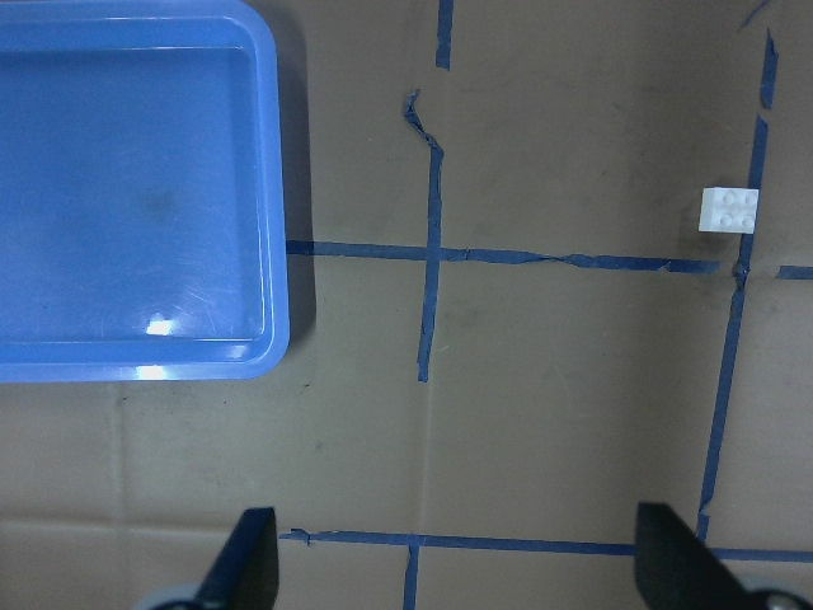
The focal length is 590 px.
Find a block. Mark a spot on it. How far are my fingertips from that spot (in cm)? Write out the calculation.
Where the fingertips would meet: pixel (453, 521), depth: about 16.0 cm
Block: pixel (729, 209), depth: about 42.3 cm
Forward = object depth - fingertip depth = 42.3 - 16.0 = 26.3 cm
Right of the fingertips: about 21.7 cm
Down from the fingertips: about -12.6 cm
Total distance = sqrt(forward^2 + right^2 + down^2) = sqrt(26.3^2 + 21.7^2 + (-12.6)^2) = 36.4 cm
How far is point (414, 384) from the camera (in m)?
0.467
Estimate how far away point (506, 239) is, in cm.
44.7
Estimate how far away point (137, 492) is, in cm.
48.4
